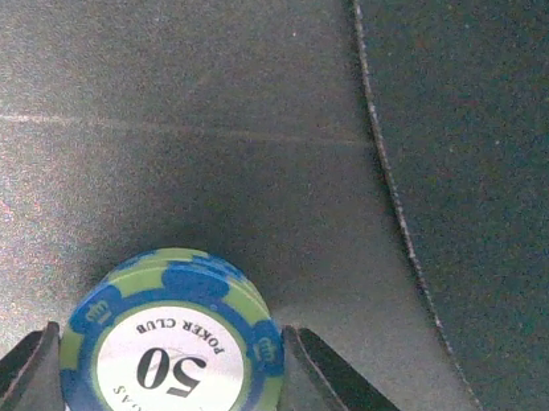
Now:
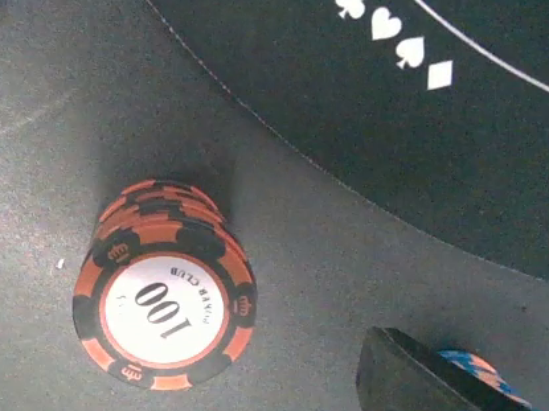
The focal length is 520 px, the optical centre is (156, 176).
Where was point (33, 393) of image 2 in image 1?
out of view
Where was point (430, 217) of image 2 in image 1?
out of view
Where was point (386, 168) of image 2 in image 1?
out of view
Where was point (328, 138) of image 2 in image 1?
out of view
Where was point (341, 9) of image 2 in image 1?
out of view
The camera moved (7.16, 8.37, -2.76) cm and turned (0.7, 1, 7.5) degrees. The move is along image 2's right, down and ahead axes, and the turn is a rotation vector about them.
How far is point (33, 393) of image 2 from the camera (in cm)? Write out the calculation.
Same point in image 1: out of view, so can't triangulate
Depth ≈ 16.7 cm
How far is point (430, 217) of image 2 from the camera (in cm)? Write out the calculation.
Same point in image 1: out of view, so can't triangulate
Depth ≈ 15.2 cm
